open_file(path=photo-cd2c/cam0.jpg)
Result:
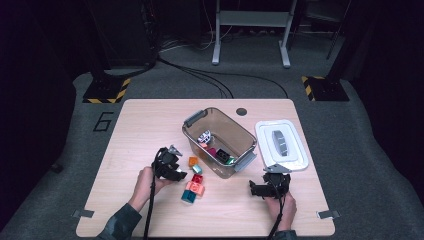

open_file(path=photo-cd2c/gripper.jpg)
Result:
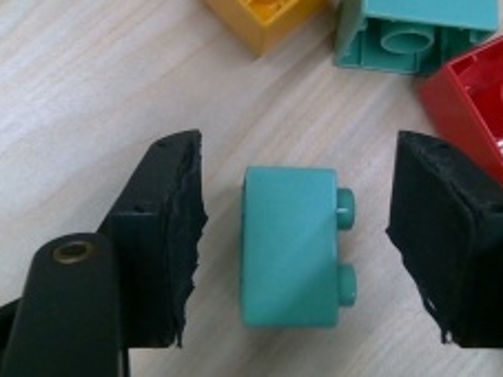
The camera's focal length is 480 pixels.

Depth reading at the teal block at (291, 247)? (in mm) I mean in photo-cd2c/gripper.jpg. 111 millimetres
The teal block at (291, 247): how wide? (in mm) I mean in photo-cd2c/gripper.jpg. 22 millimetres
